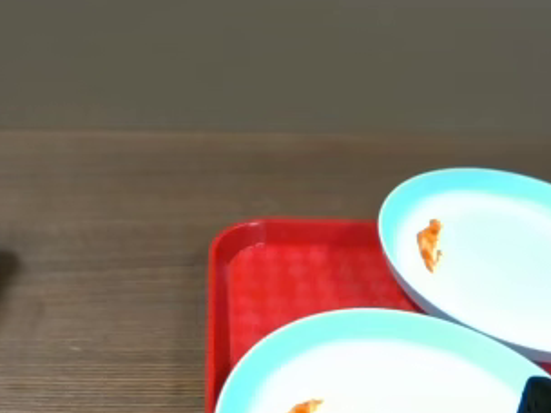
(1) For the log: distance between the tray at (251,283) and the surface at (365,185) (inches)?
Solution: 7.2 in
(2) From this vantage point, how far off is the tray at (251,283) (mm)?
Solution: 397 mm
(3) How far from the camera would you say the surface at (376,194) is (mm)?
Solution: 525 mm
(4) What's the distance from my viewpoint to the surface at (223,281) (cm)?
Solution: 39.6 cm
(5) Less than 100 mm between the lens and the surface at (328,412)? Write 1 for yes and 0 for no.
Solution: 0
